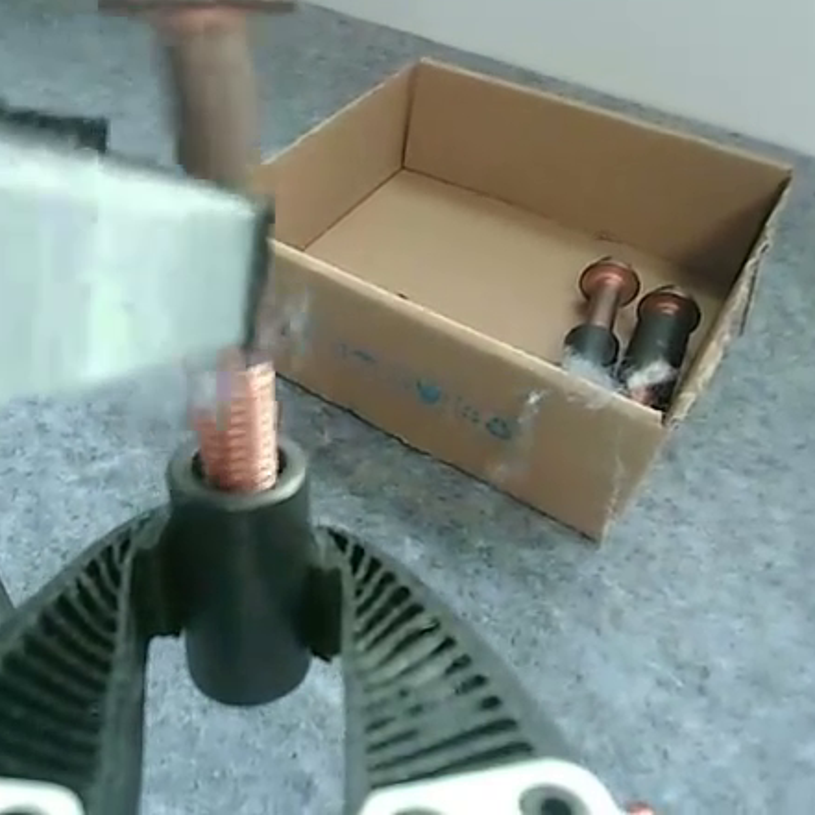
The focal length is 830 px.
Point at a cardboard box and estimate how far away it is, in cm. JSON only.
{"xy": [446, 209], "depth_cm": 35.7}
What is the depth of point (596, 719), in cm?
20.0
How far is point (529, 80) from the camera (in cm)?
45.8
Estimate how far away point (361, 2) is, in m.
0.514
